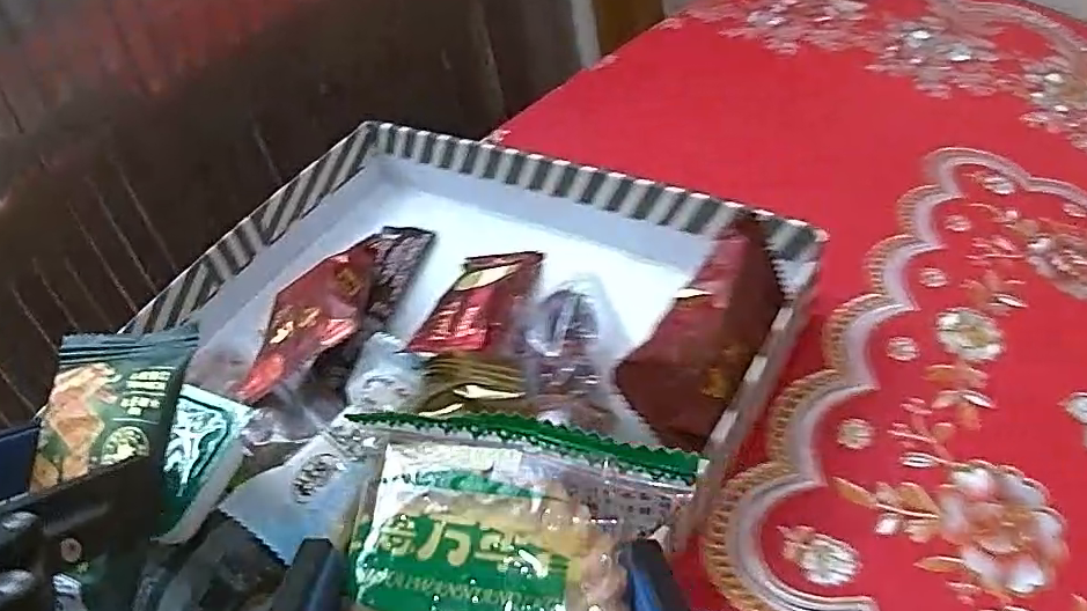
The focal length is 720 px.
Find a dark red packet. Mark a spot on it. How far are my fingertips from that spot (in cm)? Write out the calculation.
Where the fingertips would meet: at (485, 567), depth ≈ 12.9 cm
Dark red packet: at (683, 375), depth ≈ 19.5 cm
Forward = object depth - fingertip depth = 19.5 - 12.9 = 6.6 cm
Right of the fingertips ≈ 5.6 cm
Down from the fingertips ≈ -3.5 cm
Straight-line distance = √(forward² + right² + down²) = √(6.6² + 5.6² + (-3.5)²) = 9.3 cm
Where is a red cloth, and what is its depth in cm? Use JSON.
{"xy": [1076, 469], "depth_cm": 17.6}
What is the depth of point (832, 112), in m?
0.333
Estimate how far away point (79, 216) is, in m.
0.431
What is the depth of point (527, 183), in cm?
29.5
